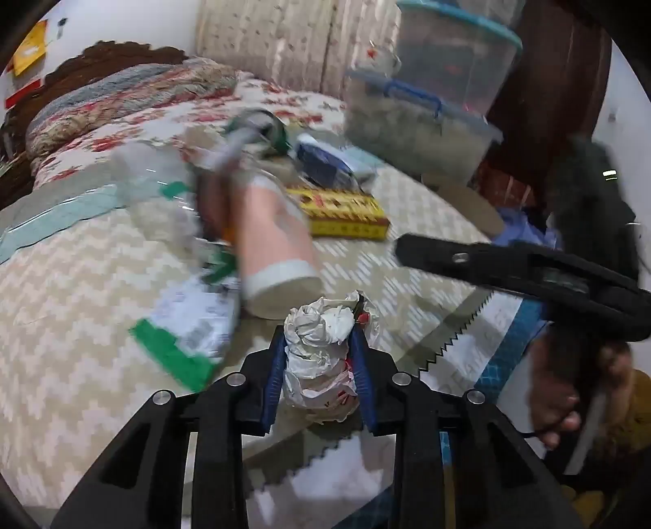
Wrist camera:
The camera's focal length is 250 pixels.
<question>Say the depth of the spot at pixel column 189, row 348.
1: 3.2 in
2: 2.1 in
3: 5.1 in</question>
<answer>3</answer>
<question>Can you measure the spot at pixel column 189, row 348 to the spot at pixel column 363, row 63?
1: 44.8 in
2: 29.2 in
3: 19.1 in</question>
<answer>2</answer>
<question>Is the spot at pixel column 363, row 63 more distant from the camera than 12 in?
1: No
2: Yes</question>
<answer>2</answer>
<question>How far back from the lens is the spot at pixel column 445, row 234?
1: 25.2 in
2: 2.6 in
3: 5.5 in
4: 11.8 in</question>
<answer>4</answer>
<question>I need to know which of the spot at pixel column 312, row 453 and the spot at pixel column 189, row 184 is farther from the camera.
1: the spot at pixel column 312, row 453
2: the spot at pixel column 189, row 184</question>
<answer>2</answer>
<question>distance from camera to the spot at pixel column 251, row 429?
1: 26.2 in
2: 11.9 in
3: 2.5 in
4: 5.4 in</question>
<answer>3</answer>
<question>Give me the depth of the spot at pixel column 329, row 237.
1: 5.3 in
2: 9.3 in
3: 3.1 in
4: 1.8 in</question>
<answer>2</answer>
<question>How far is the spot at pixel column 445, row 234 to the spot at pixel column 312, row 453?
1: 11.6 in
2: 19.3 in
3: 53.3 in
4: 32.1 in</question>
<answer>1</answer>
